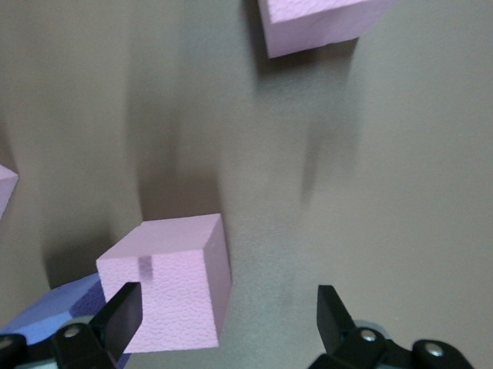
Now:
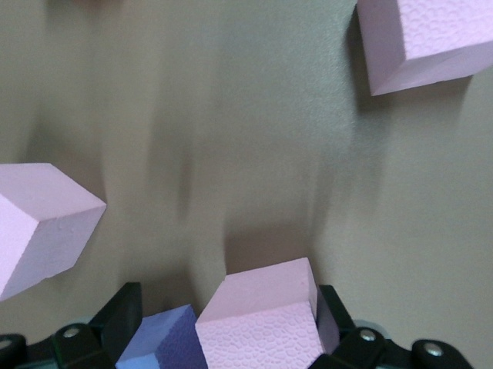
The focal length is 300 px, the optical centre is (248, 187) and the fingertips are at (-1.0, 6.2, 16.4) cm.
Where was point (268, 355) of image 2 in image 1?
[161, 292]
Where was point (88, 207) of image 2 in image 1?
out of view
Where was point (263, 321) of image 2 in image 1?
[159, 263]
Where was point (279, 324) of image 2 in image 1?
[174, 267]
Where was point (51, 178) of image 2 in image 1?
out of view
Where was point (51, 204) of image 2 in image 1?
out of view
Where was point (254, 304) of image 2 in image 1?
[156, 247]
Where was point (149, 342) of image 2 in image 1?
[66, 300]
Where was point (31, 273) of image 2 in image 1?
out of view
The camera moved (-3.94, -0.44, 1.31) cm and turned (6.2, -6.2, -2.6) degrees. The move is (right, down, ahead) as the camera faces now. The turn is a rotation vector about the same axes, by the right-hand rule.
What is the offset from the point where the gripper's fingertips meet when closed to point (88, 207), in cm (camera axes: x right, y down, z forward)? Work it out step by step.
In image 1: out of view, so can't triangulate
Depth ≈ 20.9 cm
Right of the camera ≈ -11.3 cm
Down from the camera ≈ 1.4 cm
From the fingertips = (right, down, depth) − fingertips = (-11.3, 1.4, 20.9) − (-1.0, 6.2, 16.4) = (-10.3, -4.8, 4.5) cm
If I closed now, would that point be between the fingertips? no
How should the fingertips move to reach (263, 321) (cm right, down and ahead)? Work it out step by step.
In image 1: (159, 263)
Lens distortion: small
Corrected for the turn = (159, 263) rotated by (-6.2, 6.2, 2.6) degrees = (187, 293)
Shift in x = 187 − 263 = -76 px
Pixels from centre = 187 − 248 = -61 px
Depth = (focal length × move right − pixels from centre × move ahead) ÷ shift = (300 × (-3.94) − (-61) × 1.31) ÷ (-76) = (-1182 − (-79.91)) ÷ (-76) = -1102.09 ÷ (-76) = 14.5 cm
Right of the camera = (x − centre x) × depth ÷ focal length = (263 − 248) × 14.5 ÷ 300 = 0.7 cm
Down from the camera = (y − centre y) × depth ÷ focal length = (321 − 187) × 14.5 ÷ 300 = 6.5 cm
From the fingertips = (right, down, depth) − fingertips = (0.7, 6.5, 14.5) − (-1.0, 6.2, 16.4) = (1.7, 0.3, -1.9) cm
If I closed now, would that point be between the fingertips? yes
